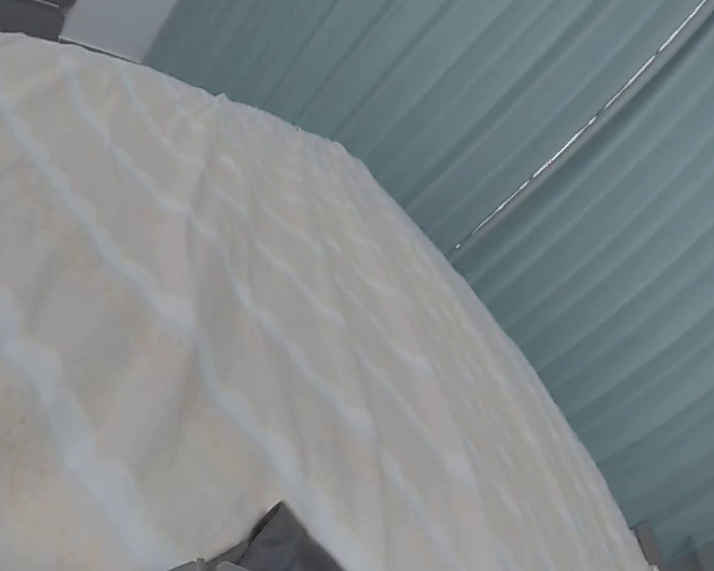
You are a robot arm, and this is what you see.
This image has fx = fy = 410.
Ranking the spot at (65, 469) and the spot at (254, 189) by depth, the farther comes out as the spot at (254, 189).
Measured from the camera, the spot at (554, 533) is 42.6cm away.
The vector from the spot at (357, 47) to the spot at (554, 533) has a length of 165.5cm.
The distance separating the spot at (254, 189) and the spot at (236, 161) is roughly 5.3cm.
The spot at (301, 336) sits 26.4cm from the camera.
